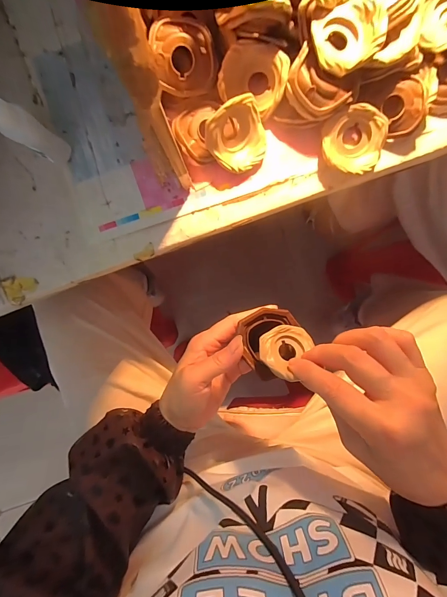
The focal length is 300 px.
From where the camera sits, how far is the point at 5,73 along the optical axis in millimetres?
250

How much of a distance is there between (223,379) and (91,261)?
6.66 inches

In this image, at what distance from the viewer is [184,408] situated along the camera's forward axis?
0.268 m

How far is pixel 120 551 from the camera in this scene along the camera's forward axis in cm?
26.4

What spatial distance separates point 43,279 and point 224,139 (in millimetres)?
188

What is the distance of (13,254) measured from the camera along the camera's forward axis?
249 millimetres

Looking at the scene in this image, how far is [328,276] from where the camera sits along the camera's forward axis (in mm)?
954

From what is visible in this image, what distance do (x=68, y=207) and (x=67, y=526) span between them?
277mm

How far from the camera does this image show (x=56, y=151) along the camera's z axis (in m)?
0.240

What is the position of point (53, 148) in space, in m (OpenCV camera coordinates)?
(-0.134, -0.118, 0.237)

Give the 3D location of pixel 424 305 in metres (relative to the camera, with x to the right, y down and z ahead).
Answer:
(0.290, 0.011, 0.433)

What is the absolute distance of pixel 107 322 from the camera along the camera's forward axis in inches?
13.80

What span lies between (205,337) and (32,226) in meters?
0.178

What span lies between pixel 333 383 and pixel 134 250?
18.6 centimetres

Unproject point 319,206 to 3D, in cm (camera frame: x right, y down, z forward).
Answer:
(29.3, -28.0, 91.2)

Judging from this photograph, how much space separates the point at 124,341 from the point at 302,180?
10.23 inches

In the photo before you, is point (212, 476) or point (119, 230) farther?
point (212, 476)

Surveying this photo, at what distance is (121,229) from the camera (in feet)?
0.828

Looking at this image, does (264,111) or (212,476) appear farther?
(212,476)

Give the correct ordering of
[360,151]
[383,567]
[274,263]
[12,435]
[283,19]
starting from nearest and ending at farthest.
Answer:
1. [383,567]
2. [283,19]
3. [360,151]
4. [274,263]
5. [12,435]

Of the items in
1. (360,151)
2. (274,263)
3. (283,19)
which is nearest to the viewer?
(283,19)

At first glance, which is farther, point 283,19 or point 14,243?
point 14,243

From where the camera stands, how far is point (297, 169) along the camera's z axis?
0.255m
